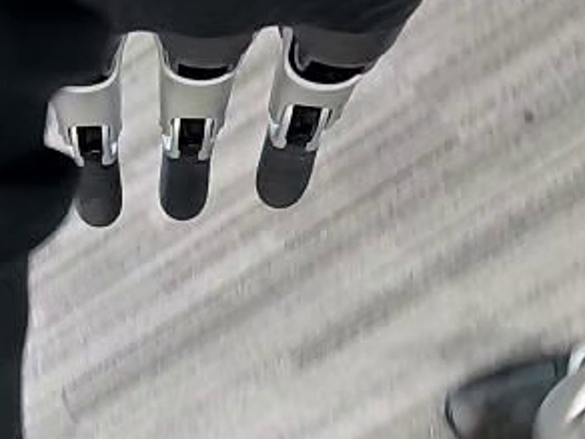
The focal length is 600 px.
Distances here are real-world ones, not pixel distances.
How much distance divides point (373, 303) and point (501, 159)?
0.181 metres

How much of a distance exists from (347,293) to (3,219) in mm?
591

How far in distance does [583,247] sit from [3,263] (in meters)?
0.641

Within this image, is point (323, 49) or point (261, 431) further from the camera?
point (261, 431)

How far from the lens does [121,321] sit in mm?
626

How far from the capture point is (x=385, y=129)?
25.80 inches

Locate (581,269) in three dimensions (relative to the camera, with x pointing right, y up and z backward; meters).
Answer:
(0.251, -0.047, -0.621)

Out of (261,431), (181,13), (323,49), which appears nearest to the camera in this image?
(181,13)

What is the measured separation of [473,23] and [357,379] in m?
0.369

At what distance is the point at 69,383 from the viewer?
0.614 m

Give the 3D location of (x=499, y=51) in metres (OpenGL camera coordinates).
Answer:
(0.192, 0.161, -0.662)

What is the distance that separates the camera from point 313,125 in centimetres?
16.3

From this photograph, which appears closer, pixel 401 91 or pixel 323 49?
pixel 323 49

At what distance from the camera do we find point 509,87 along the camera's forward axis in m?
0.655

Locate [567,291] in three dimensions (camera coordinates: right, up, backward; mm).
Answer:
(239, -67, -619)

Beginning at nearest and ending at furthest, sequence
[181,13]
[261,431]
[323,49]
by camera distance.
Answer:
[181,13], [323,49], [261,431]

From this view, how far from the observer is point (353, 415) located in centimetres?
60.5

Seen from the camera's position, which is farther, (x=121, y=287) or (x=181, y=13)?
(x=121, y=287)

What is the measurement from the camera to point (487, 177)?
2.104 feet

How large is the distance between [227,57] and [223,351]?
1.709 feet

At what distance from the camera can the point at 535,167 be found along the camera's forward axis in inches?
25.17

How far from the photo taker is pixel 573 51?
657 mm

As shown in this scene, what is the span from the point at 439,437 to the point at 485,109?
1.036 feet
